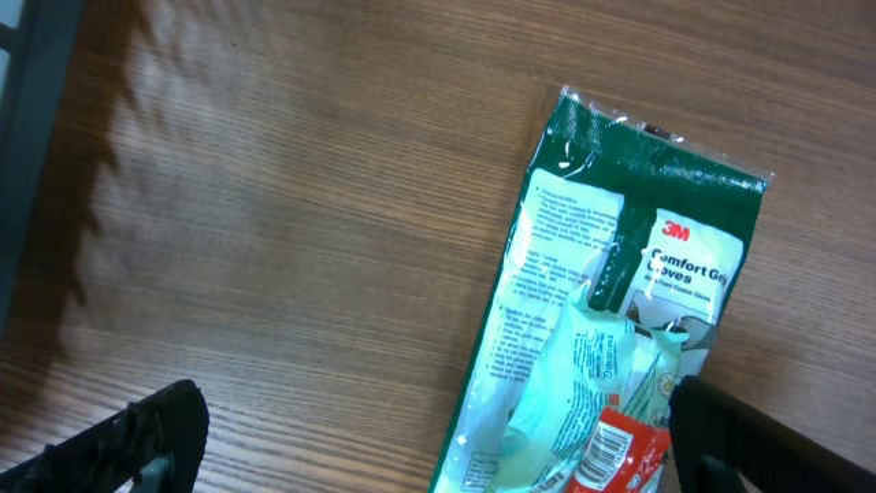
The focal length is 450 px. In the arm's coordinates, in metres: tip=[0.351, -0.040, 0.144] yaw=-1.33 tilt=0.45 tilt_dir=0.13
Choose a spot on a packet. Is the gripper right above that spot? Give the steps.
Packet: pixel (637, 211)
Spot straight below the gripper: (421, 306)
Gap right in the picture ≈ 0.117 m
Gap up in the picture ≈ 0.054 m
Picture right, in the arm's axes = (cos(yaw), sin(yaw)) = (cos(-1.33), sin(-1.33)) = (0.238, -0.971)
Picture up, in the arm's axes = (-sin(yaw), cos(yaw)) = (0.971, 0.238)
Move = gap right × picture right + gap up × picture up = 0.117 × (0.238, -0.971) + 0.054 × (0.971, 0.238) = (0.080, -0.101) m
New position = tip + move = (0.351, -0.040) + (0.080, -0.101) = (0.431, -0.141) m
Length of the move = √(0.080² + (-0.101)²) = 0.129 m
Lined up (within 0.02 m)? 0.129 ≥ 0.02, so no
